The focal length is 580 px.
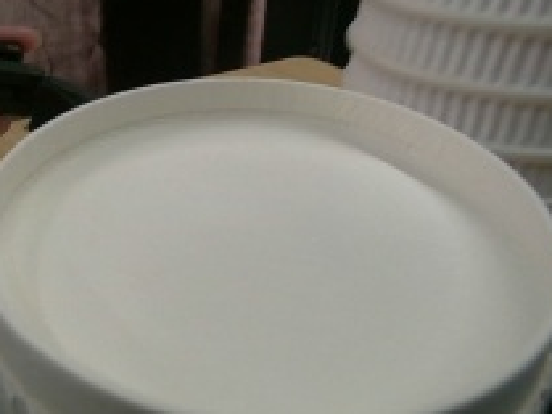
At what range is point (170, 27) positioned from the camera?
1437mm

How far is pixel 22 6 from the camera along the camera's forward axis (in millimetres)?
1153

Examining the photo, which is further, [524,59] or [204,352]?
[524,59]

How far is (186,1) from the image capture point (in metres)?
1.429

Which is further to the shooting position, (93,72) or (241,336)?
(93,72)

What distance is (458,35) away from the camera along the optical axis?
0.462ft

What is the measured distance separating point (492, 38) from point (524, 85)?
1.3 centimetres

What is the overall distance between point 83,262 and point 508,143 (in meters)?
0.114

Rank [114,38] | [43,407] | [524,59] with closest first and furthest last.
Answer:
[43,407]
[524,59]
[114,38]

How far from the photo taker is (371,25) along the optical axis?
0.159m

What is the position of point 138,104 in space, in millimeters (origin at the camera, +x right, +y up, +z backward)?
(-21, 15, -84)

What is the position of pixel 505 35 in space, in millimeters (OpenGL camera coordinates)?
(49, 38, -137)

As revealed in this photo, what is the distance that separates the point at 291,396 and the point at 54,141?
0.047 m

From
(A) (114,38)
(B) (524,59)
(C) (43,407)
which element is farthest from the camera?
(A) (114,38)

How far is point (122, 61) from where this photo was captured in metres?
1.398

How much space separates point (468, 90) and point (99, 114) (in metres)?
0.093

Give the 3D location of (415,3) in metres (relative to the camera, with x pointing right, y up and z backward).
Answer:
(0.032, 0.048, -0.143)

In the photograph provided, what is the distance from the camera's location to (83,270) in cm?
6.3

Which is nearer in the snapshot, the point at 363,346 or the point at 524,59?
the point at 363,346

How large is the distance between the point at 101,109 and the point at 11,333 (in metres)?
0.038

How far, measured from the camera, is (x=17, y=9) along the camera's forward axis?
3.775ft

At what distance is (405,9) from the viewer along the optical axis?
5.69 inches
